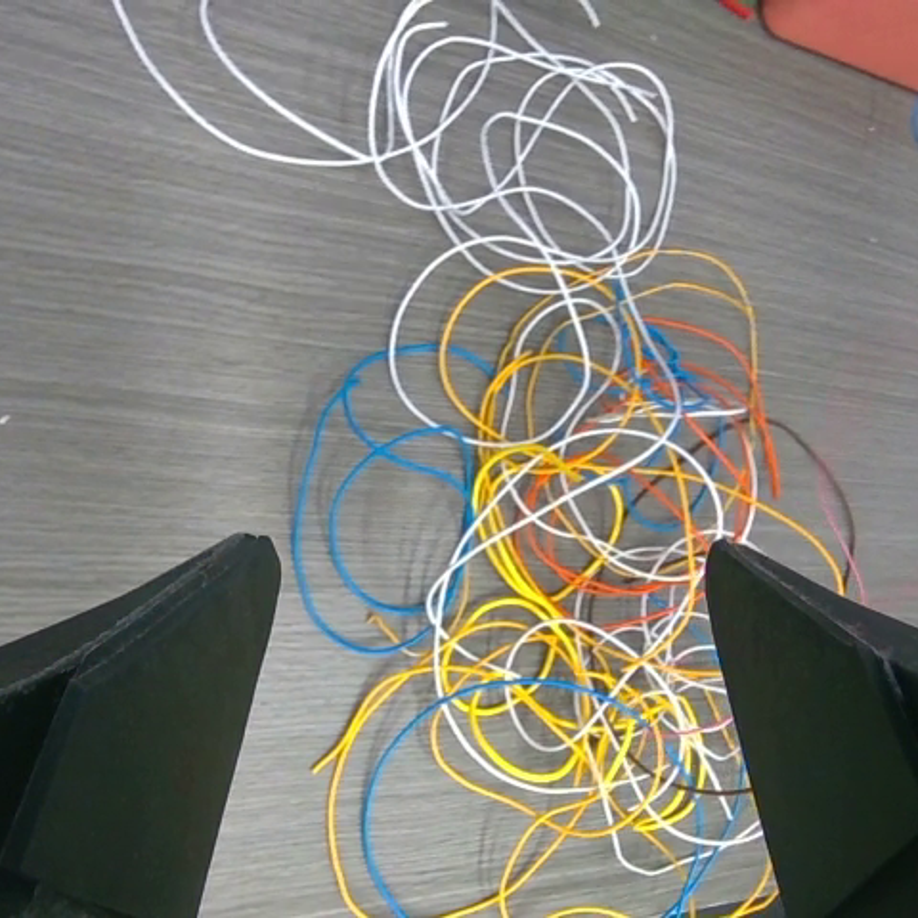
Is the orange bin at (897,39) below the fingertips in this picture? No.
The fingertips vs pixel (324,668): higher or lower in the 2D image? In the 2D image, the fingertips appear higher than pixel (324,668).
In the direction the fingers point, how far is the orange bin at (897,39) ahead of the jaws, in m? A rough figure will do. Around 0.33 meters forward.
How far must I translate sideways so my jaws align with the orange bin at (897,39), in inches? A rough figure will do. 8 inches to the right, more or less.
